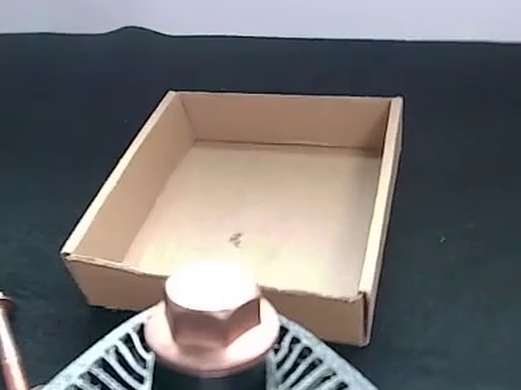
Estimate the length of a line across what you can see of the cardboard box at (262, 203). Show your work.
True span ≈ 15.9 cm
Edge pixels: (108, 180), (386, 222)
Apparent span = √((386 − 108)² + (222 − 180)²) = 281 px
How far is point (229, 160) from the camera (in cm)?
41.4
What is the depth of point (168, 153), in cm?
40.0
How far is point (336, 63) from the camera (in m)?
0.483
